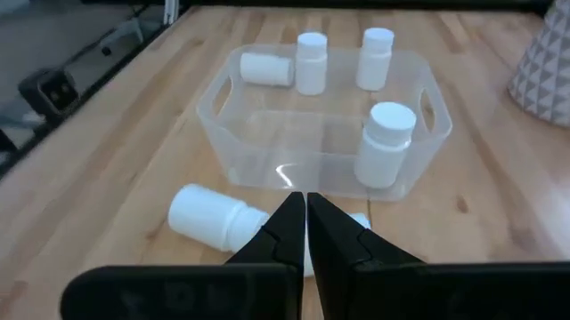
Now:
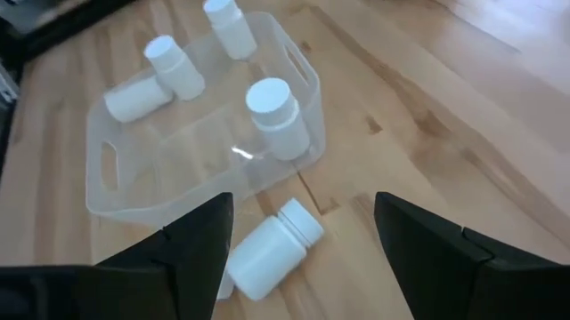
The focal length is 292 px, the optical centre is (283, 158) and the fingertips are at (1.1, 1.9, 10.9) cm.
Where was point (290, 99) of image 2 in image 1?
[411, 130]
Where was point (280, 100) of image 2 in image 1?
[404, 125]
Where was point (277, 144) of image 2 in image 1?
[366, 161]
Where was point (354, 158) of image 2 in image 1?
[428, 222]
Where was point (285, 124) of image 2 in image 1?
[388, 148]
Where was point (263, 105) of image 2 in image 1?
[384, 119]
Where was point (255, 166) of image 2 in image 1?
[333, 163]
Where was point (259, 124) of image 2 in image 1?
[366, 134]
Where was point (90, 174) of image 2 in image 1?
[210, 90]
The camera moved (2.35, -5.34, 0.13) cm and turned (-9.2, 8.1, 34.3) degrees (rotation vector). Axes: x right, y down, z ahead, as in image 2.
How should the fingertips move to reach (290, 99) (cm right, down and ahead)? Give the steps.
Match in image 1: (411, 130)
Lens distortion: small
Without the rotation = (411, 130) rotated by (9.2, -8.1, -34.3) degrees = (320, 30)
Parallax in y = 30 − 99 = -69 px
Pixels from centre = 30 − 158 = -128 px
Depth = (focal length × move down − pixels from centre × move ahead) ÷ parallax = (292 × (-5.34) − (-128) × 0.13) ÷ (-69) = (-1559.28 − (-16.64)) ÷ (-69) = -1542.64 ÷ (-69) = 22.4 cm
Right of the camera = (x − centre x) × depth ÷ focal length = (290 − 283) × 22.4 ÷ 292 = 0.5 cm
Down from the camera = (y − centre y) × depth ÷ focal length = (99 − 158) × 22.4 ÷ 292 = -4.5 cm
Offset = (right, down, depth) − fingertips = (0.5, -4.5, 22.4) − (1.1, 1.9, 10.9) = (-0.6, -6.4, 11.5) cm
Would the fingertips close on that exact spot? no
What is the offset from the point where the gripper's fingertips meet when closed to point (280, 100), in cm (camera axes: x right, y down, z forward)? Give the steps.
Match in image 1: (404, 125)
Lens distortion: small
Without the rotation = (404, 125) rotated by (9.2, -8.1, -34.3) degrees = (312, 29)
Parallax in y = 29 − 100 = -71 px
Pixels from centre = 29 − 158 = -129 px
Depth = (focal length × move down − pixels from centre × move ahead) ÷ parallax = (292 × (-5.34) − (-129) × 0.13) ÷ (-71) = (-1559.28 − (-16.77)) ÷ (-71) = -1542.51 ÷ (-71) = 21.7 cm
Right of the camera = (x − centre x) × depth ÷ focal length = (280 − 283) × 21.7 ÷ 292 = -0.2 cm
Down from the camera = (y − centre y) × depth ÷ focal length = (100 − 158) × 21.7 ÷ 292 = -4.3 cm
Offset = (right, down, depth) − fingertips = (-0.2, -4.3, 21.7) − (1.1, 1.9, 10.9) = (-1.3, -6.2, 10.8) cm
Would the fingertips close on that exact spot? no
